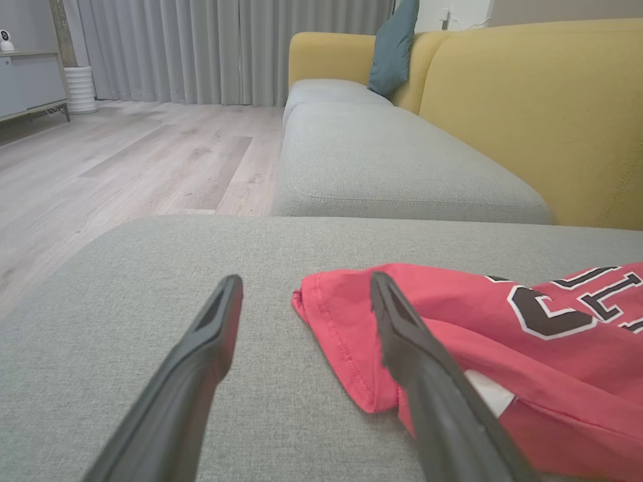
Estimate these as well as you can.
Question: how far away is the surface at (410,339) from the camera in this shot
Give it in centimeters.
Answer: That's 8 centimeters.

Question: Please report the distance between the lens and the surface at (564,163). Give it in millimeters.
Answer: 704 millimeters, roughly.

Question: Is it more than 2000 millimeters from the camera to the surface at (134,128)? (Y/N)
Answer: Y.

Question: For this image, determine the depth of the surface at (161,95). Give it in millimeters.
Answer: The surface at (161,95) sits about 3487 millimeters away.

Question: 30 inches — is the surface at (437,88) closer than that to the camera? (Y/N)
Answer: N.

